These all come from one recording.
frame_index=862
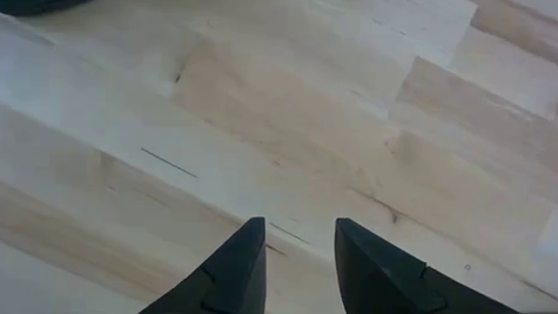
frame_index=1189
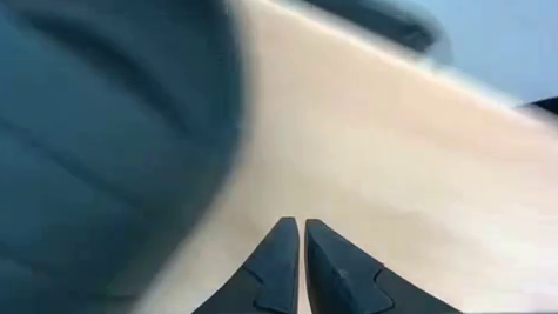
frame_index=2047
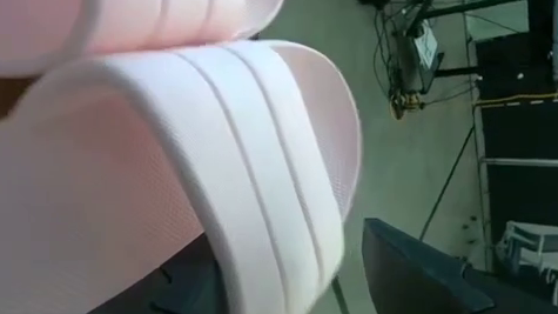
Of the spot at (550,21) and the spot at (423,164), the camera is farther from the spot at (423,164).
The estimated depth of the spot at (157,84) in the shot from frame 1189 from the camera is 137 millimeters.
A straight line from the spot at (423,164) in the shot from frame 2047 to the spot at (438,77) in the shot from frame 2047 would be 702 millimeters long.
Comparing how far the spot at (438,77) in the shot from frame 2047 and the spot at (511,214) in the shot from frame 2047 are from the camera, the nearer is the spot at (438,77) in the shot from frame 2047.
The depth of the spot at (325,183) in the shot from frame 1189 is 143 millimeters.
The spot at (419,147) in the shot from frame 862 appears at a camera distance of 228 millimeters.
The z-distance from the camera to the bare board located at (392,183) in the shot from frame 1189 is 143 millimeters.
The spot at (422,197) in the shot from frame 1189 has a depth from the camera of 143 millimeters.
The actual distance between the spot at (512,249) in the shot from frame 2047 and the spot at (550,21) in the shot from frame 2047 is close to 2366 millimeters.
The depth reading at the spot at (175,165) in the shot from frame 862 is 229 millimeters.
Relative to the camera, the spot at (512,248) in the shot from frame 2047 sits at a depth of 3786 millimeters.
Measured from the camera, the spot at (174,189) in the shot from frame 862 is 229 millimeters away.
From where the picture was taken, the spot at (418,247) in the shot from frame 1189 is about 143 millimeters away.
